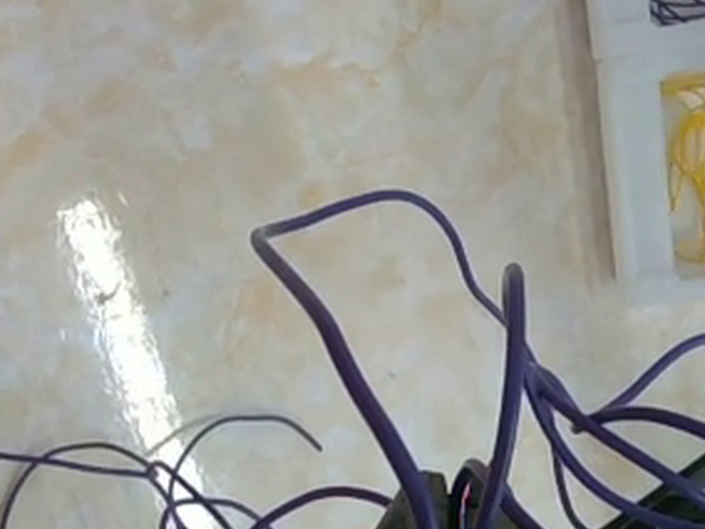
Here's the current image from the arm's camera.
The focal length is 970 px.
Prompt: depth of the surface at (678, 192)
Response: around 53.7 cm

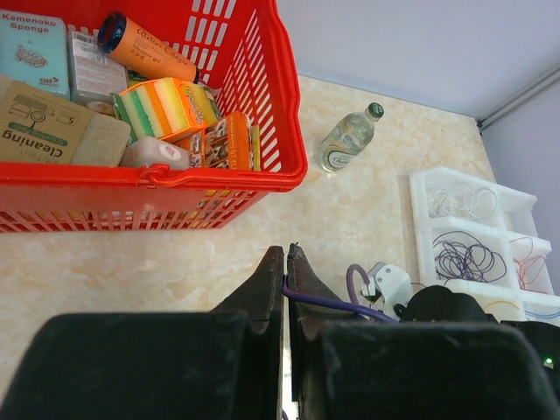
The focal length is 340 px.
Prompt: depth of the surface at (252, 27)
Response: around 46.2 cm

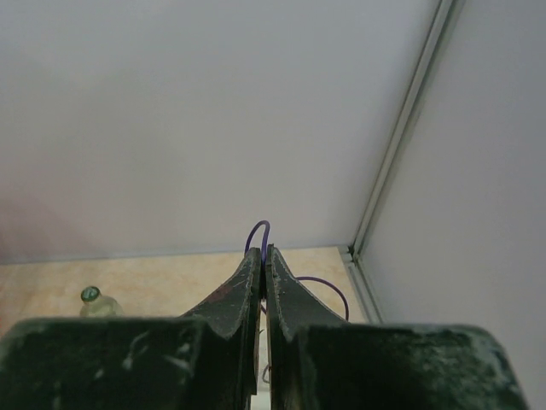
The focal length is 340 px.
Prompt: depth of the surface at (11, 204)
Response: around 65.9 cm

